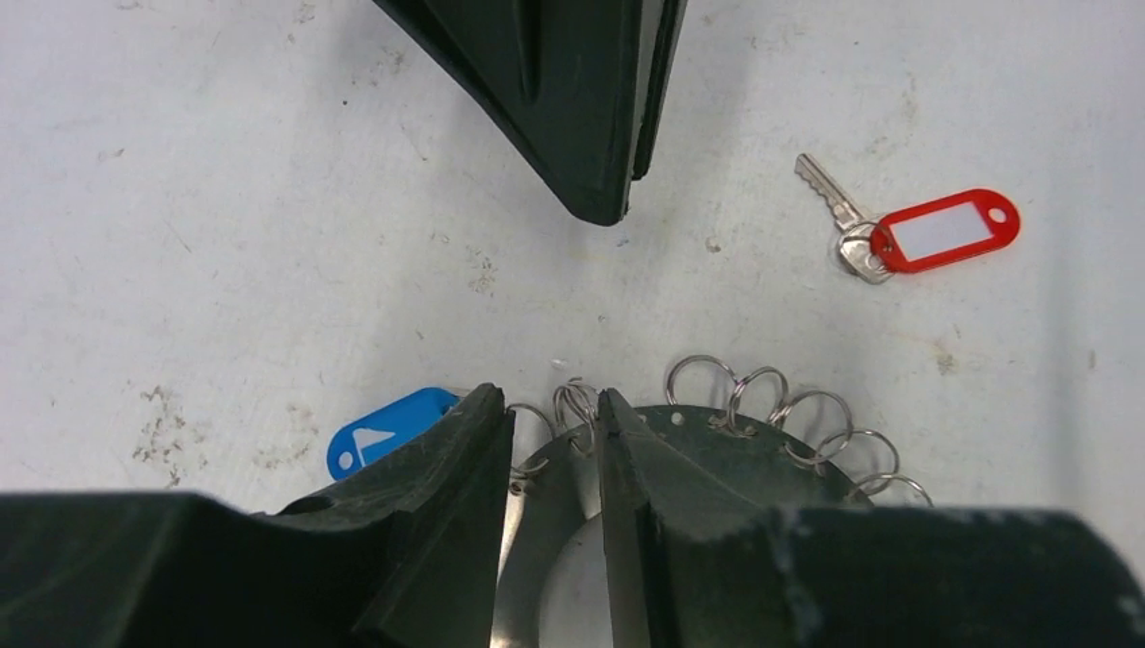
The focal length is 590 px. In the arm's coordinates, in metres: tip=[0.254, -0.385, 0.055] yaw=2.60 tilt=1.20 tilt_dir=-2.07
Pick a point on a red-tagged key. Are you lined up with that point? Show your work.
Red-tagged key: pixel (932, 227)
Going straight down, the gripper lands at: (569, 423)
Error right in the image ≈ 0.122 m
Error up in the image ≈ 0.064 m
Image right, in the arm's axes = (cos(yaw), sin(yaw)) = (cos(2.60), sin(2.60)) = (-0.857, 0.516)
Image up, in the arm's axes = (-sin(yaw), cos(yaw)) = (-0.516, -0.857)
Move = error right * image right + error up * image up = 0.122 * (-0.857, 0.516) + 0.064 * (-0.516, -0.857) = (-0.138, 0.008) m
New position = tip + move = (0.254, -0.385) + (-0.138, 0.008) = (0.116, -0.377) m
Distance to move = sqrt((-0.138)^2 + 0.008^2) = 0.138 m
Lined up (within 0.02 m)? 0.138 >= 0.02, so no
